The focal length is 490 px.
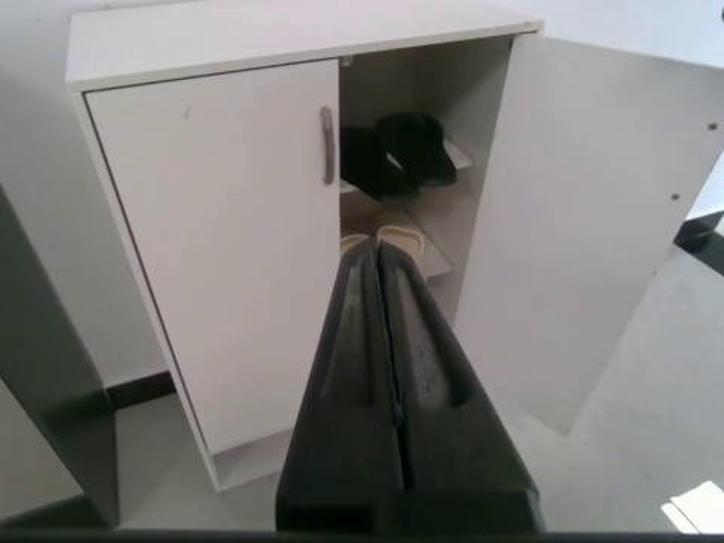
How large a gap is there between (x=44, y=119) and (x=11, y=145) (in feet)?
0.18

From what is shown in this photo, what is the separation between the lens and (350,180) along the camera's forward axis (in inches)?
24.51

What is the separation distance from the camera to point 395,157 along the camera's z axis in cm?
66.4

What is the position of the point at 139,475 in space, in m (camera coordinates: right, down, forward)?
(-0.384, 0.353, 0.824)

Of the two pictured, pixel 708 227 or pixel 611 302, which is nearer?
pixel 611 302

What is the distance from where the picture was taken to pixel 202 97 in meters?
0.42

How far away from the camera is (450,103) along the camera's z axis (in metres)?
0.68

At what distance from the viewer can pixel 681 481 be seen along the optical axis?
0.85 metres

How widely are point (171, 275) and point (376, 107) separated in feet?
1.33

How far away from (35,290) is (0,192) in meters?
0.14

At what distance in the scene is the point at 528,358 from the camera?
722 mm

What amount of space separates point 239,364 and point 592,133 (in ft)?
1.62

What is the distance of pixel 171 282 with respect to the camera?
51.9cm

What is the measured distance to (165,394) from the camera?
0.94 metres

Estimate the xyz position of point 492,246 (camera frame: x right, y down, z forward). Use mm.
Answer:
(181, -35, 701)

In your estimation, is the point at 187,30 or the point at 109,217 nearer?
the point at 187,30

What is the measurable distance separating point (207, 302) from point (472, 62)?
0.44 metres

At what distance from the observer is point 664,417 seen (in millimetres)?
942

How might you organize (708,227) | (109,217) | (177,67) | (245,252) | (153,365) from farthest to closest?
(708,227) → (153,365) → (109,217) → (245,252) → (177,67)

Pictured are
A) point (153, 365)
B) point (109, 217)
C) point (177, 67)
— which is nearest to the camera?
point (177, 67)

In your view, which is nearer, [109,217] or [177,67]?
[177,67]

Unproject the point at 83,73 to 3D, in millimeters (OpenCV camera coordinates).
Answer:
(-230, -164, 395)

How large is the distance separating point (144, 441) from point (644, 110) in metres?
0.90
